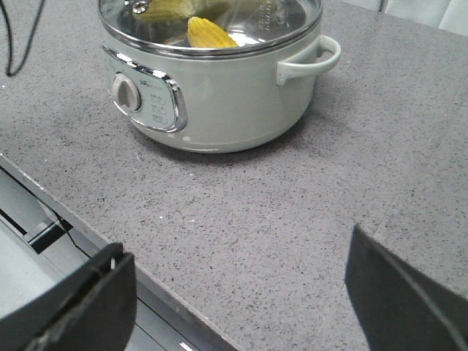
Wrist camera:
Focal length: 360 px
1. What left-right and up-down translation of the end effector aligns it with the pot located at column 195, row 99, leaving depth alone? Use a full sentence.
To face the pot head-on, the hand should translate 3.9 cm to the left and 1.2 cm up.
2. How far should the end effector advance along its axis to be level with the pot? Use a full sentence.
Depth-wise, along the approach, the pot lies in front of the fingers by 24.3 cm.
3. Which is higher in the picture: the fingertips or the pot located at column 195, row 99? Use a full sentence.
The pot located at column 195, row 99 is higher in the picture.
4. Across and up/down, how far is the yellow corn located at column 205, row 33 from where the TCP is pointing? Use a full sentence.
The end effector points straight at the yellow corn located at column 205, row 33 after shifting 3.7 cm to the left and 6.9 cm up.
